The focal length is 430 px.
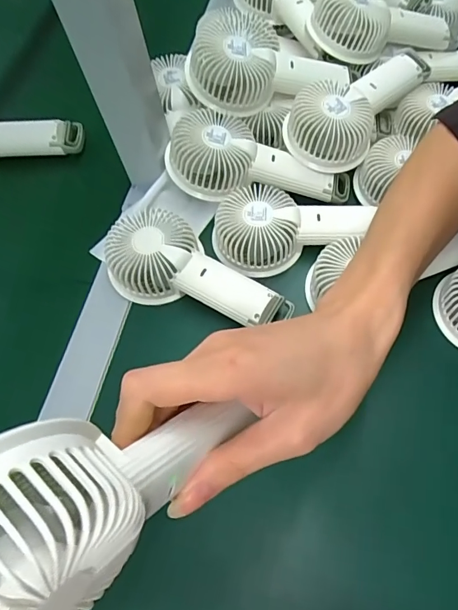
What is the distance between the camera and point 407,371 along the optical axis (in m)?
0.389

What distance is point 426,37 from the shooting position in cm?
46.6

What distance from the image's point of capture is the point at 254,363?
0.195 meters

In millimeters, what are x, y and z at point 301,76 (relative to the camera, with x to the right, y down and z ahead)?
(76, -233, 436)

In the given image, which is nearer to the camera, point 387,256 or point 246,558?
point 387,256

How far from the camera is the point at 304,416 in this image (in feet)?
0.665

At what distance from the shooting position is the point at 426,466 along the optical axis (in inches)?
14.77

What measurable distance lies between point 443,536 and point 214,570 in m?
0.194

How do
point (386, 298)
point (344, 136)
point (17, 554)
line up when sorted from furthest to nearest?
point (344, 136) > point (386, 298) > point (17, 554)

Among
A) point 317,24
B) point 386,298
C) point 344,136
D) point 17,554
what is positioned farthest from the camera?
point 317,24

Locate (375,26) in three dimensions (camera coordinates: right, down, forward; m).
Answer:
(0.151, -0.286, 0.430)

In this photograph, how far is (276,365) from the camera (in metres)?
0.199

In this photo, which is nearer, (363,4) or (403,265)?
(403,265)

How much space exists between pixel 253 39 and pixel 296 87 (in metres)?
0.061

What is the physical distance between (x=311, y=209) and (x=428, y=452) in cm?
25.1

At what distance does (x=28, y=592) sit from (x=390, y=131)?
48.1cm

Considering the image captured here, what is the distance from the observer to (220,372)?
0.628 feet

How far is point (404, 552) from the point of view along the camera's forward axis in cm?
35.1

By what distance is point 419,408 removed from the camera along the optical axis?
1.267 ft

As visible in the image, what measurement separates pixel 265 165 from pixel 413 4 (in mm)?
285

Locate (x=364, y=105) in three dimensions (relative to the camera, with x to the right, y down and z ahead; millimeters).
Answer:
(133, -193, 406)

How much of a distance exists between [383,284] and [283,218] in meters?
0.177

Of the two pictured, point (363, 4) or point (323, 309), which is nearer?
point (323, 309)
